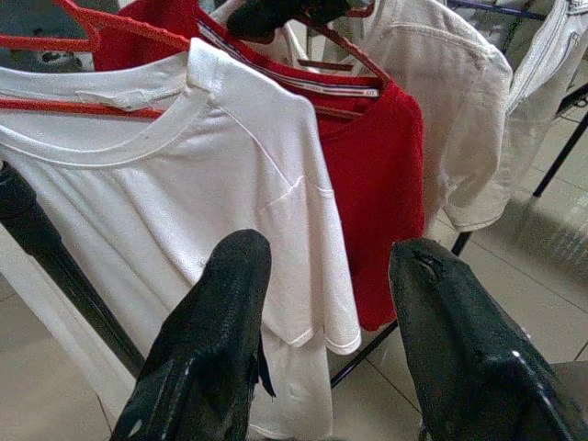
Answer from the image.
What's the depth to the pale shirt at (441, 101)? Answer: 40.6 cm
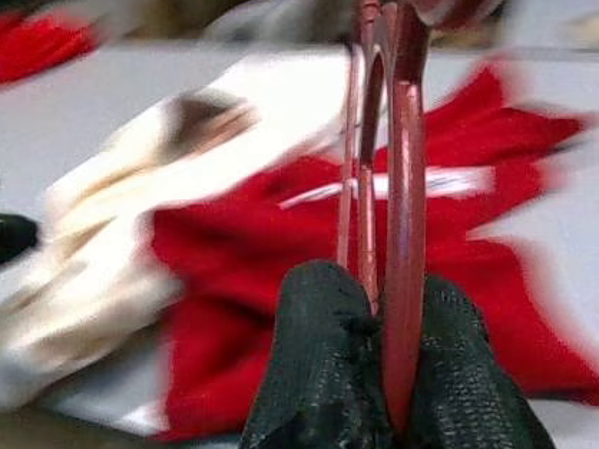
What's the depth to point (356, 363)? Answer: 6.3 cm
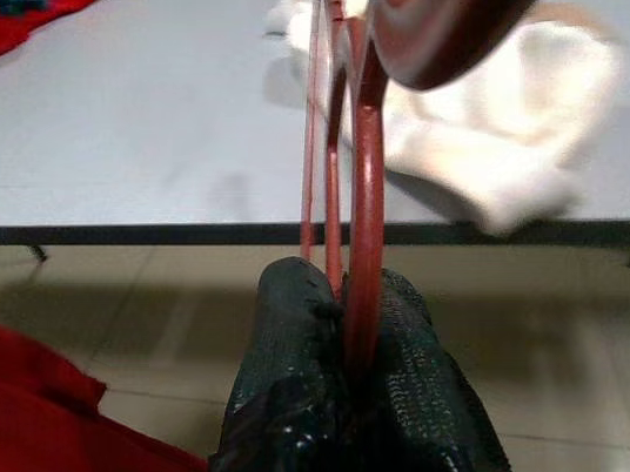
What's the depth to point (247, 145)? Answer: 27.7 cm
